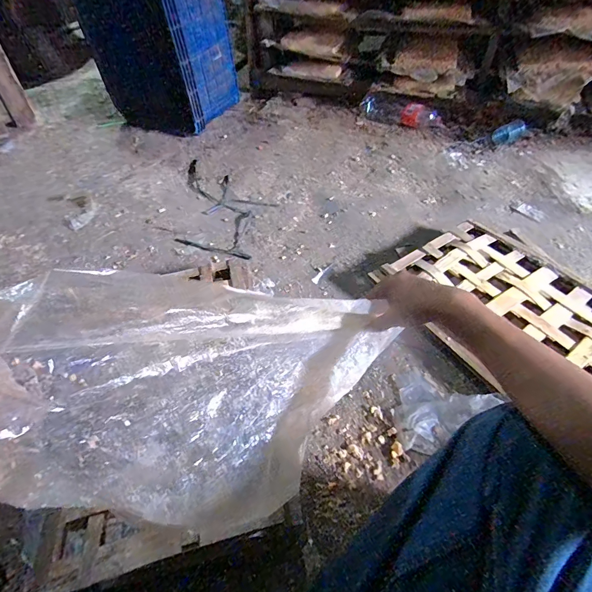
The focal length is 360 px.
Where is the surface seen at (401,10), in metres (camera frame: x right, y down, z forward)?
(0.355, -0.959, 1.210)

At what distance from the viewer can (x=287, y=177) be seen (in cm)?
117.1

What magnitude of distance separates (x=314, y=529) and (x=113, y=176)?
1.161m

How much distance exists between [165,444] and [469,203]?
3.368 feet

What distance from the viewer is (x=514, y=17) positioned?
3.612ft

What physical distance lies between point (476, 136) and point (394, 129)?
29.0 cm

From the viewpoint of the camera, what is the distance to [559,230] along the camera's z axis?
92.7 cm

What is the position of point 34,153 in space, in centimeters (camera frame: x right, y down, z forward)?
(-96.7, -52.7, 133.3)

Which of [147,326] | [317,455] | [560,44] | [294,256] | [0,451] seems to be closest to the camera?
[0,451]

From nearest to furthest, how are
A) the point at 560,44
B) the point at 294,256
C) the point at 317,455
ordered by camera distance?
the point at 317,455 < the point at 294,256 < the point at 560,44

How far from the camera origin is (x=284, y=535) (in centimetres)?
51.0

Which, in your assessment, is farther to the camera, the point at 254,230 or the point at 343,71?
the point at 343,71

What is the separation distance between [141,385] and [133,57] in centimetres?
147.8

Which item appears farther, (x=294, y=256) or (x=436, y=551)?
(x=294, y=256)

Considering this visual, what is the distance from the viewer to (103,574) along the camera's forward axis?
17.44 inches

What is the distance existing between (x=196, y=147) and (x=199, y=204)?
0.353 metres

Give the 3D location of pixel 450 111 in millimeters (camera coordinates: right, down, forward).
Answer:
(563, -673, 1315)

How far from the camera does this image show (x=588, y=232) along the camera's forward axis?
2.976 ft

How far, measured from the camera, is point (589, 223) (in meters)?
0.928

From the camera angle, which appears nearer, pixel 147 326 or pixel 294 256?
pixel 147 326

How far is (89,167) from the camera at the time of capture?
1.220 meters

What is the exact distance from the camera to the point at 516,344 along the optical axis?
14.51 inches

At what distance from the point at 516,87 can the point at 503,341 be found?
1260 millimetres
